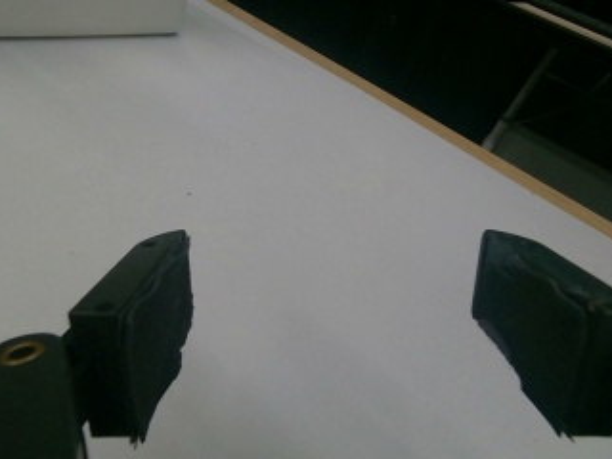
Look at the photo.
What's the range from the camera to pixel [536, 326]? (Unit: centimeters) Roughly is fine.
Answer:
roughly 8 cm
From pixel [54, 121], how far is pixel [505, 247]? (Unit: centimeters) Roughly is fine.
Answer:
roughly 26 cm
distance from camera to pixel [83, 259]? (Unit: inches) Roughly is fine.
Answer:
roughly 7 in
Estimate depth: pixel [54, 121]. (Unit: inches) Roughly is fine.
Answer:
roughly 10 in
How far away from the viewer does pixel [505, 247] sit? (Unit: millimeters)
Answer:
roughly 86 mm
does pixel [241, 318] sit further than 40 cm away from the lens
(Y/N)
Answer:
N
